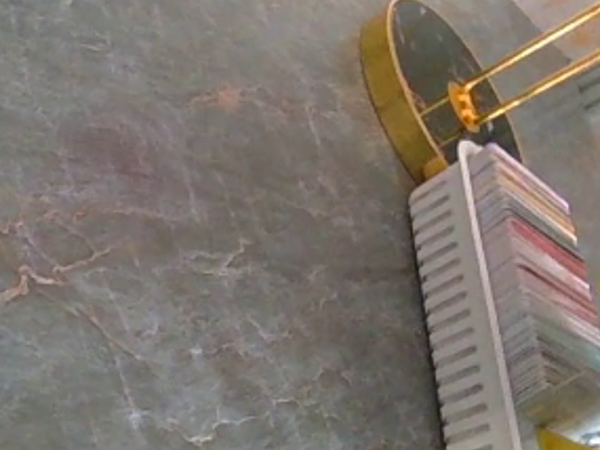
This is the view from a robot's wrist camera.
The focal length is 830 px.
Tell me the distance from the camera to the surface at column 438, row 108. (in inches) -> 19.6
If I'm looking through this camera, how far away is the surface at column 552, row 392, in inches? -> 14.0
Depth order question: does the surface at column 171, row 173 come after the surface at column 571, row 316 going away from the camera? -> No
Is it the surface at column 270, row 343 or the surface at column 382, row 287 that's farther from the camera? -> surface at column 382, row 287
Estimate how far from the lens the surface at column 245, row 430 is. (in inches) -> 11.0
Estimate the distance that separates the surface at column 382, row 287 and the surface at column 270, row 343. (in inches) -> 4.0
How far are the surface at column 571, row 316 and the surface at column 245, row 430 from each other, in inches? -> 8.0
